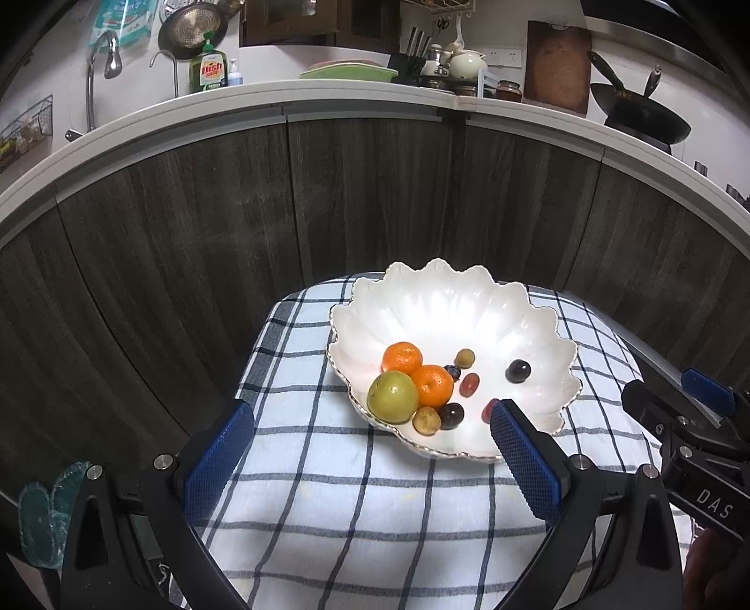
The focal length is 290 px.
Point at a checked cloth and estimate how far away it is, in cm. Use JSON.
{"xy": [327, 492], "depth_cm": 22.2}
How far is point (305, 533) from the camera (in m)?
0.189
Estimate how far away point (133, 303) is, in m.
0.355
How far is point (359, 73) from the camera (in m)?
0.615
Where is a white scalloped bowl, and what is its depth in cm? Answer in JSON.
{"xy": [468, 300], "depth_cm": 38.7}
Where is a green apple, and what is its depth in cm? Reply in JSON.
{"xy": [392, 397], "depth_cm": 24.2}
